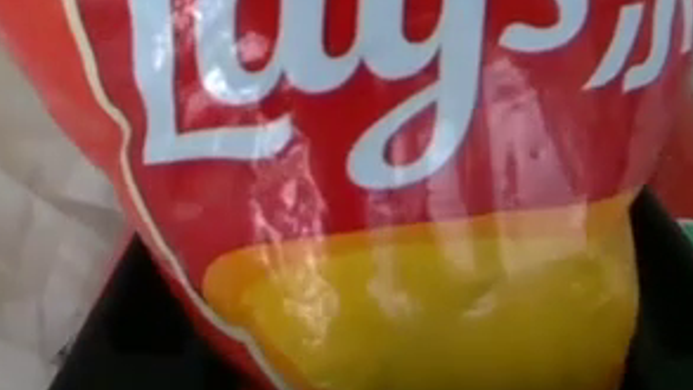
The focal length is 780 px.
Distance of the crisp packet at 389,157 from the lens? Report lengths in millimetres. 64
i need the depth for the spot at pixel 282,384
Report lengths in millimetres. 71
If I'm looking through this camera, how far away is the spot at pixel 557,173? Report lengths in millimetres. 67
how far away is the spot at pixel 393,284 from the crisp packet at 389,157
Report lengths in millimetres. 11
